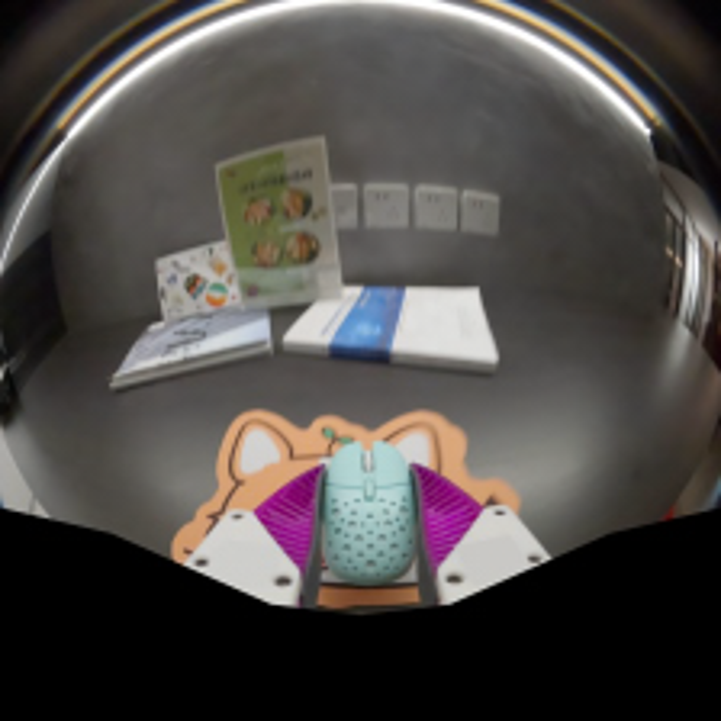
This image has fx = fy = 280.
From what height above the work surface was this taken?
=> about 21 centimetres
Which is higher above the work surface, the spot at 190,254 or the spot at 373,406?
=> the spot at 190,254
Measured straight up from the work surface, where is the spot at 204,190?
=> about 28 centimetres
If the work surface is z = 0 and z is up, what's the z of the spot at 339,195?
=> about 22 centimetres
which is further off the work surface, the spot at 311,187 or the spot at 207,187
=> the spot at 207,187
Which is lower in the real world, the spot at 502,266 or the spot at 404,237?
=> the spot at 502,266
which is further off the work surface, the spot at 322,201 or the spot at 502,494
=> the spot at 322,201
